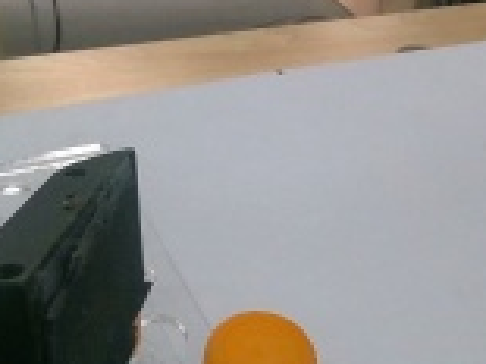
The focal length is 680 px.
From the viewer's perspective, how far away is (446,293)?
30.9cm

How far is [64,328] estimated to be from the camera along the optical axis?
0.237ft

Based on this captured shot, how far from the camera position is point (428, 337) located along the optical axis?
288mm

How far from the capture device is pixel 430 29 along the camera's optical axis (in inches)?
23.17

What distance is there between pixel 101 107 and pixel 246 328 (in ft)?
0.98

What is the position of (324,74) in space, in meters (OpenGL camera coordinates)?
(0.056, 0.074, -0.465)

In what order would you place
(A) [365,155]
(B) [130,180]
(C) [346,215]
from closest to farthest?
(B) [130,180] → (C) [346,215] → (A) [365,155]

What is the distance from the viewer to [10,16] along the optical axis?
1.67m

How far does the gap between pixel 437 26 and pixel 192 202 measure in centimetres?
35.0

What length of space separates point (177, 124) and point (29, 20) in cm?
142.4

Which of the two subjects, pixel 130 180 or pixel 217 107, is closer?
pixel 130 180

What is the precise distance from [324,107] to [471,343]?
191 mm

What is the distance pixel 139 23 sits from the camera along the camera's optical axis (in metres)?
2.01

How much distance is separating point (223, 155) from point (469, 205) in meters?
0.14

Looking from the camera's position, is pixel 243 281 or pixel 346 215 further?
pixel 346 215

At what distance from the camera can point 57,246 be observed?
0.248 ft

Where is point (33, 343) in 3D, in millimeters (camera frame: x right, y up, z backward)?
(-21, -16, -69)

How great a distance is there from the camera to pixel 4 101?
1.435 ft

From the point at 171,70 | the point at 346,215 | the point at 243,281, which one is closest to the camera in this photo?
the point at 243,281

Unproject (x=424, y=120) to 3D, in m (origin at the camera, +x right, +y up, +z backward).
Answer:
(0.116, 0.039, -0.428)

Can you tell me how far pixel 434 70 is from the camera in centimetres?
48.5

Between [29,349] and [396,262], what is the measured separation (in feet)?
0.89

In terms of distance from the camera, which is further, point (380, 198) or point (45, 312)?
point (380, 198)
